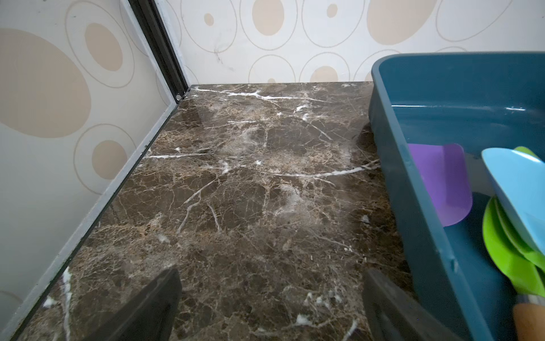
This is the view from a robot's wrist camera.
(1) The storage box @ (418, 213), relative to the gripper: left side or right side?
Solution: Right
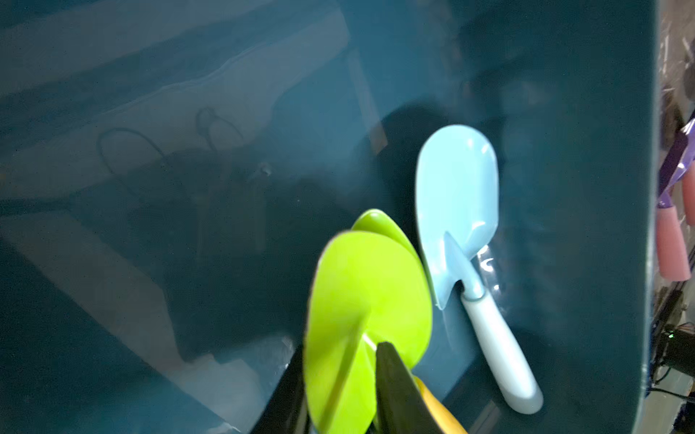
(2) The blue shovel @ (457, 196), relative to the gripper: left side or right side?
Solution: Right
